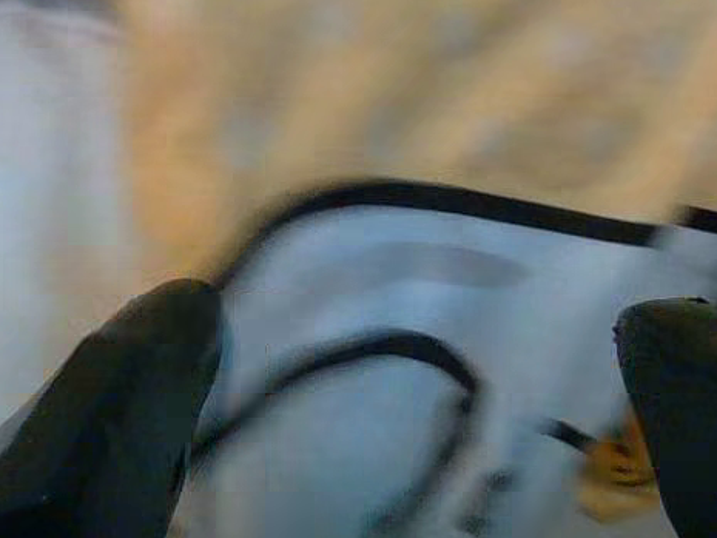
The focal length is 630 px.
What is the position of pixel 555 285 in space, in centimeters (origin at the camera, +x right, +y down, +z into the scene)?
(5.2, 0.5, 16.3)

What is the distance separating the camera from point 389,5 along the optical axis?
123mm

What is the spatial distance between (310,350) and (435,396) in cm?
4.3

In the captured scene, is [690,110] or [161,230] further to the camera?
[690,110]

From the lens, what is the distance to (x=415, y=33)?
0.13m

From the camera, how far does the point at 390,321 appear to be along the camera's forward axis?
138 mm

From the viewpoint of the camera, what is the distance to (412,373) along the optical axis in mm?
146

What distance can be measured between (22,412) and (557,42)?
0.13 metres

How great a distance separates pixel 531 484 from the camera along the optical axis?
20.3 cm

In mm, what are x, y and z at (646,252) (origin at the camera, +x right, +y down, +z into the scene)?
(79, -5, 171)

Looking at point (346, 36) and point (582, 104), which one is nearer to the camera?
point (346, 36)

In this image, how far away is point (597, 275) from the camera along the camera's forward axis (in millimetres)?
168

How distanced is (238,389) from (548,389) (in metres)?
0.10

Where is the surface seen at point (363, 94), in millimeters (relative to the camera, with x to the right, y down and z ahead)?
(1, -34, 124)

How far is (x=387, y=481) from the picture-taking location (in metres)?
0.15

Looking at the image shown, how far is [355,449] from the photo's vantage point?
139 mm

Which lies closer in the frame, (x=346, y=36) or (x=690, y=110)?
(x=346, y=36)

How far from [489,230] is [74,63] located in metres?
0.10

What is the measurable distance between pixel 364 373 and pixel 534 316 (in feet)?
0.18

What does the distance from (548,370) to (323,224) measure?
88 mm

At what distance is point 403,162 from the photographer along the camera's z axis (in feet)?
0.44
